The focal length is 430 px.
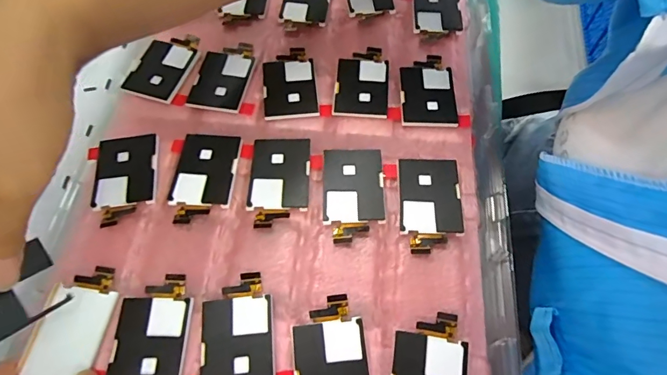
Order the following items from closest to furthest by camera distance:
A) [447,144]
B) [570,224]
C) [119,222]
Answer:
[570,224]
[119,222]
[447,144]

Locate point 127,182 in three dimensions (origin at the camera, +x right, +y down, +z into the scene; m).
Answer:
(-0.120, -0.003, 0.253)

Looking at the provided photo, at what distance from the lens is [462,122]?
0.907ft

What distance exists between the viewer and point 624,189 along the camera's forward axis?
187 millimetres

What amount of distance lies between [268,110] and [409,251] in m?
0.12

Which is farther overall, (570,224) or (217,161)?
(217,161)

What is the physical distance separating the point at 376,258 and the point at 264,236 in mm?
64

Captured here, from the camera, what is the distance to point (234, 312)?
0.714 feet

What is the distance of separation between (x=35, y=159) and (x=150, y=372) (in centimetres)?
11.0

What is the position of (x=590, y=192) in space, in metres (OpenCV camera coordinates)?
(0.121, 0.002, 0.203)

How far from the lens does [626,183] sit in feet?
0.61

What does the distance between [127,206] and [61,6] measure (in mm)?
120

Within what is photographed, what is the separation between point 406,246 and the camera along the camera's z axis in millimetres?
238

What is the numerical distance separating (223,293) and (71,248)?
8.9cm

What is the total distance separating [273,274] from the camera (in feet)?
0.76

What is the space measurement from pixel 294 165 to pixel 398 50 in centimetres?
11.8

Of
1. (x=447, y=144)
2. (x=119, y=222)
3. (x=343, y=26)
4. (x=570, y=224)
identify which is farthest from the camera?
(x=343, y=26)

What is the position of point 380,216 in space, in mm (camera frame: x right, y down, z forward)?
(26, 16, 242)

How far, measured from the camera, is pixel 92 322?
0.22 meters

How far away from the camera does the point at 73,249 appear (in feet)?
0.77

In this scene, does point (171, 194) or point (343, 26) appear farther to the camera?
point (343, 26)

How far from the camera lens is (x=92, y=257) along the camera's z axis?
232 millimetres

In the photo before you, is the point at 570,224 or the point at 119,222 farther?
the point at 119,222
